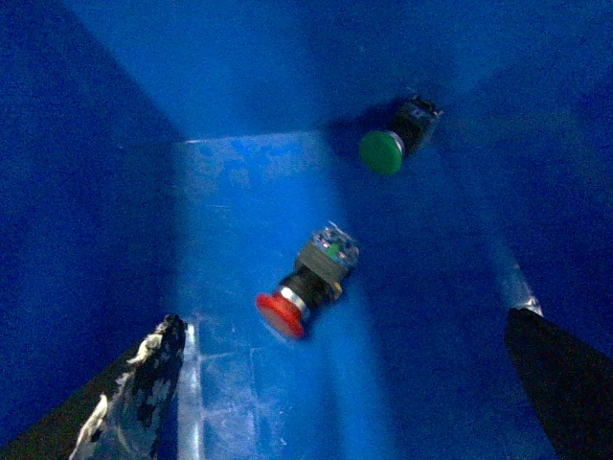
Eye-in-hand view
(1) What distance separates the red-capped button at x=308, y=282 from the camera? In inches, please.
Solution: 9.4in
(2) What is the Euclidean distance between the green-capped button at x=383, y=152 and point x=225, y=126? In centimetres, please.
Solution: 12.9cm
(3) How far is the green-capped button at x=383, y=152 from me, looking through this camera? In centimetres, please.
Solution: 28.9cm
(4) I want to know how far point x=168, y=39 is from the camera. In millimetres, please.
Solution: 240mm
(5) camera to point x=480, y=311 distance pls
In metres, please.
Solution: 0.276m
